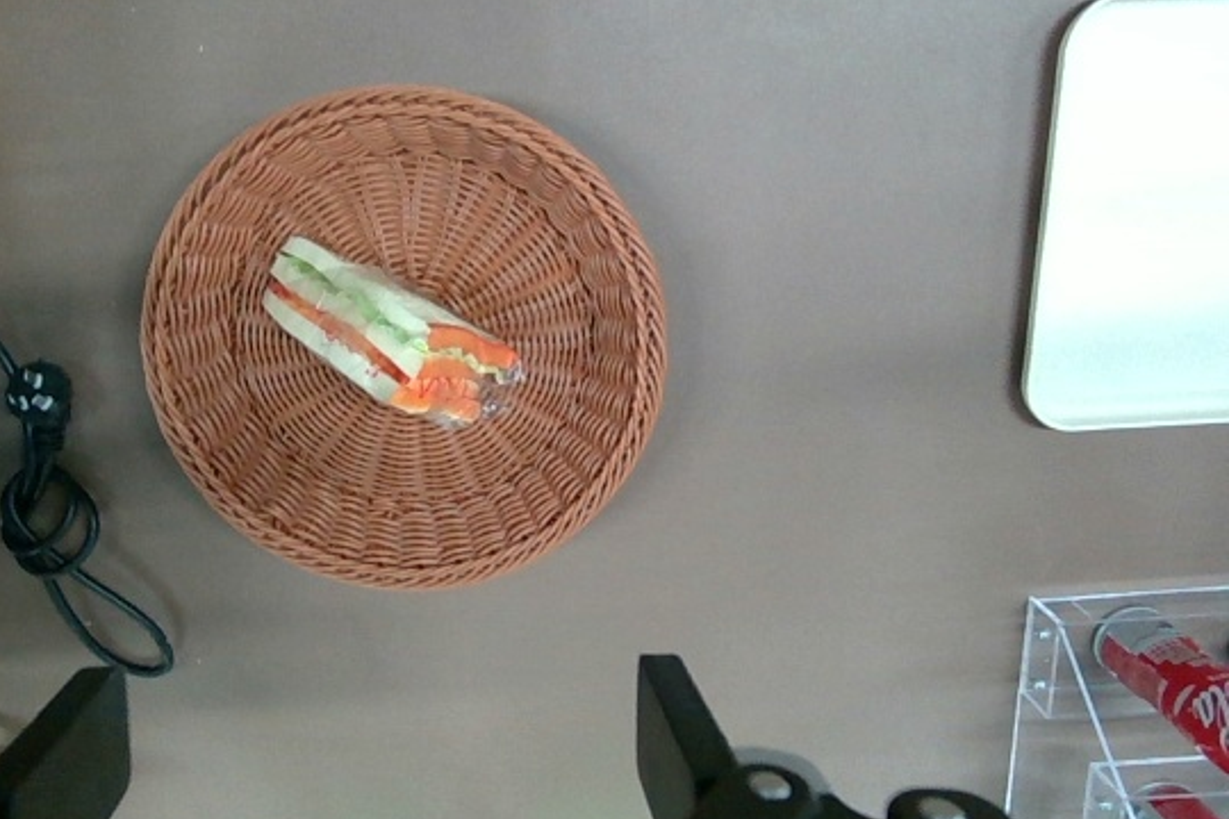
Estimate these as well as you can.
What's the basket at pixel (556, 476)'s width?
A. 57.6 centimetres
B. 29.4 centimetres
B.

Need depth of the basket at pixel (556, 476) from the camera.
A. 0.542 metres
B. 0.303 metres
A.

